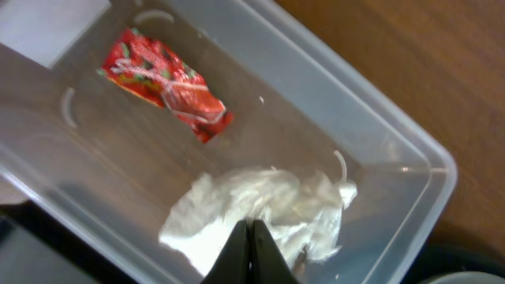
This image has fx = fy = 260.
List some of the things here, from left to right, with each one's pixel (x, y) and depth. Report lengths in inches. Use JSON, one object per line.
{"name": "white paper piece", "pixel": [42, 31], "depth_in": 8.1}
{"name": "clear plastic container", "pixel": [110, 166], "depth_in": 9.8}
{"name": "red candy wrapper", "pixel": [144, 67], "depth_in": 9.7}

